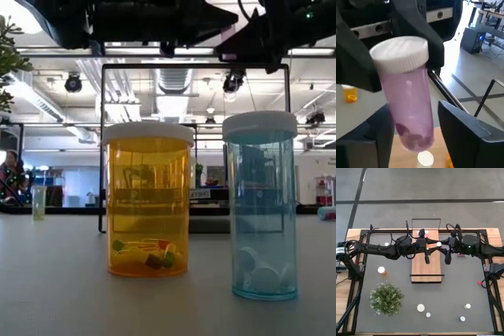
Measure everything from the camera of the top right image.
Question: How far am I from the small pink-bodied medicine bottle seen at (406, 109), measured at the fingertips in metres? No need to be exact. Leave out the unit.
Answer: 0.04

